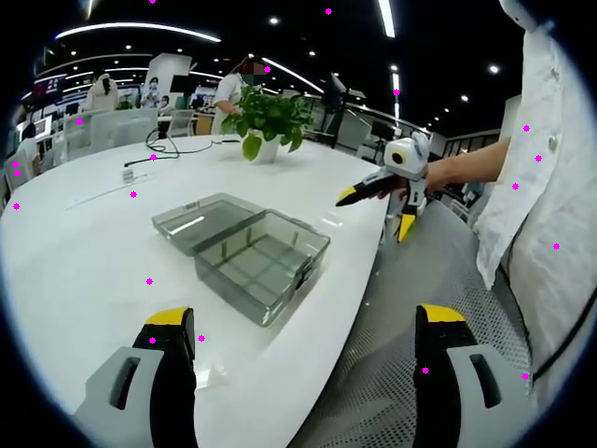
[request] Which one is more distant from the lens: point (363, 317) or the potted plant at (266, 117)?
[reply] The potted plant at (266, 117).
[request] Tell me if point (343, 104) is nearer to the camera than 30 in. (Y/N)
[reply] N.
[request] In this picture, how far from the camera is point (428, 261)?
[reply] Approximately 9.2 in.
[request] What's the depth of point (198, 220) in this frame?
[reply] Approximately 11.2 in.
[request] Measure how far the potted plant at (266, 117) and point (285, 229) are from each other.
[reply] Approximately 20.1 in.
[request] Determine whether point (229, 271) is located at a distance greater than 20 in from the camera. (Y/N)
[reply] N.
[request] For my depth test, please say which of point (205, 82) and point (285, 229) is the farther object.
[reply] Point (205, 82).
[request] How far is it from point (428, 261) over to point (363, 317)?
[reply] Approximately 4.8 in.
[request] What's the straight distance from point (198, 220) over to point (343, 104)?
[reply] Approximately 87.4 in.
